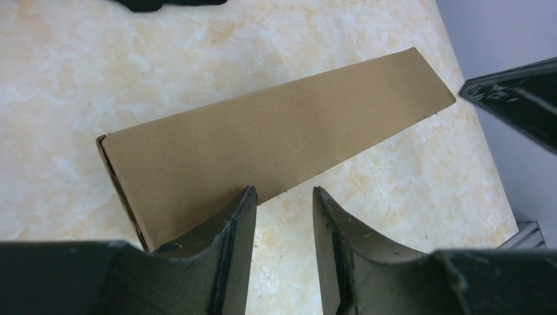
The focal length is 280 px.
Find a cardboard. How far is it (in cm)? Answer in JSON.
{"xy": [263, 139], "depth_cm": 16.1}
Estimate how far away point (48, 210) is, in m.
0.25
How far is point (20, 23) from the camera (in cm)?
27.4
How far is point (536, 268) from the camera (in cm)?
3.2
